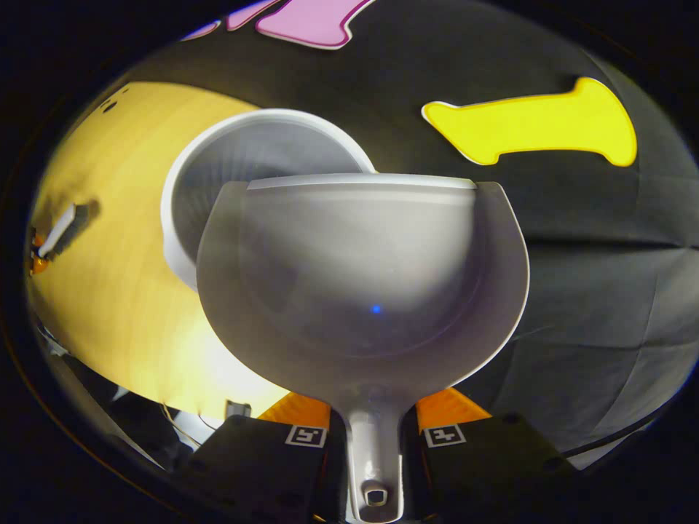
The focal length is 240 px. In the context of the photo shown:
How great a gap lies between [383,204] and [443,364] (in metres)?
0.121

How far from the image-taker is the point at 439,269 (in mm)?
148

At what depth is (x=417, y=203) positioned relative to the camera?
5.87 inches

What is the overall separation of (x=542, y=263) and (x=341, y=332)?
53.2cm

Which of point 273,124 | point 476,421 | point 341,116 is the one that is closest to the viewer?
point 476,421

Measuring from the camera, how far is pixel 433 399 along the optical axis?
0.281ft

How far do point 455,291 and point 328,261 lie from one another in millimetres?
89

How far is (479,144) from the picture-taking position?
0.901ft

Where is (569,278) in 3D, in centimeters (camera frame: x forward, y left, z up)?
(36.2, -51.1, -4.0)

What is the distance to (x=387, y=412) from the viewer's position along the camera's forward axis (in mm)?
83

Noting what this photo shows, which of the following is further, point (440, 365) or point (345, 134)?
point (345, 134)

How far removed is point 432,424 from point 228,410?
0.431m

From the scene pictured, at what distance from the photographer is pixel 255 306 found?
0.145m

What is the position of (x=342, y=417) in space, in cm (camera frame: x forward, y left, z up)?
(7.8, 0.5, -7.5)

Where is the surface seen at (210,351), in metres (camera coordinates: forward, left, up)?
(0.312, 0.236, -0.165)

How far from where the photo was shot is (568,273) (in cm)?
36.4

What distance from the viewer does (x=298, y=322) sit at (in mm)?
146

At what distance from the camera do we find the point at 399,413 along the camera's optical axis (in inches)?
3.18

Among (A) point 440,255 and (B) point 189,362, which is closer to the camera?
(A) point 440,255

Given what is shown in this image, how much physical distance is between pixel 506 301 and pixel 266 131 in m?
0.301

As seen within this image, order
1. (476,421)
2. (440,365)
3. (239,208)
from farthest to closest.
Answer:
(239,208) > (440,365) > (476,421)

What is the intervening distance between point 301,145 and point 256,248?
0.189m

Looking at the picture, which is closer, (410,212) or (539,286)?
(410,212)
